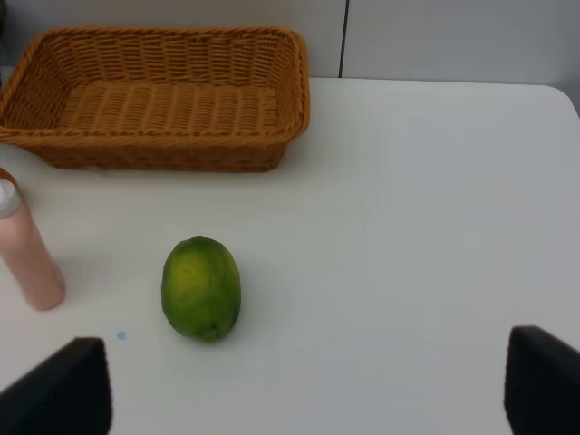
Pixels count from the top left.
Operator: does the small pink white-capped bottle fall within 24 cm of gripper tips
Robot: no
